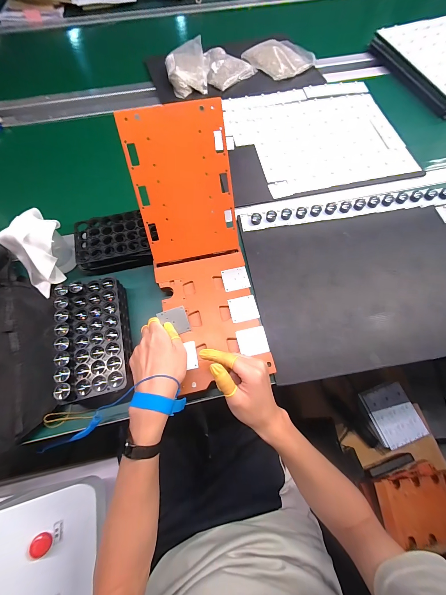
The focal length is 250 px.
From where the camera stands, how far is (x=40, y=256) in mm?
418

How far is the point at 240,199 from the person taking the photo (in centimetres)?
58.9

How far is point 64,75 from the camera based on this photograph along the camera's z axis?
1107 millimetres

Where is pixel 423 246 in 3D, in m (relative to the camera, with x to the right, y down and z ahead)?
(0.414, -0.105, 0.518)

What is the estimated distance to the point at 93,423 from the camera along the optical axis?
0.382 metres

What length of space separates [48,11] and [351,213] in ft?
4.136

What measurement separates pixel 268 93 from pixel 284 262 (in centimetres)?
53.4

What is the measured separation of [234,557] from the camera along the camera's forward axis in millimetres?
402

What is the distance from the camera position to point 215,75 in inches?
28.41

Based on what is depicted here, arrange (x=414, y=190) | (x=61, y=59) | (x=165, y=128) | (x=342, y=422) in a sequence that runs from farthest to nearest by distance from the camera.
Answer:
(x=61, y=59) > (x=342, y=422) > (x=414, y=190) > (x=165, y=128)

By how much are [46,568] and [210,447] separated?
322 millimetres

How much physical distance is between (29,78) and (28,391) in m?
1.305

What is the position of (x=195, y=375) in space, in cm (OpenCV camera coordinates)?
(-4.4, 12.5, 40.2)

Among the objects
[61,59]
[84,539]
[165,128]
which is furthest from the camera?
[61,59]

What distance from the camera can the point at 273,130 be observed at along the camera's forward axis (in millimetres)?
647

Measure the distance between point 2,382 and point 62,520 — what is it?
0.258 m

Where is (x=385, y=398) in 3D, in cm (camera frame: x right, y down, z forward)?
(56.2, 35.0, 86.8)

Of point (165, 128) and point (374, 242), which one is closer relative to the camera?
point (165, 128)

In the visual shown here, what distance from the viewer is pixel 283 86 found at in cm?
71.3

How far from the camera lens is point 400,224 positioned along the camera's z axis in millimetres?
544

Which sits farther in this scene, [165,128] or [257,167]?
[257,167]

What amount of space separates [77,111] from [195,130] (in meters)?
0.575
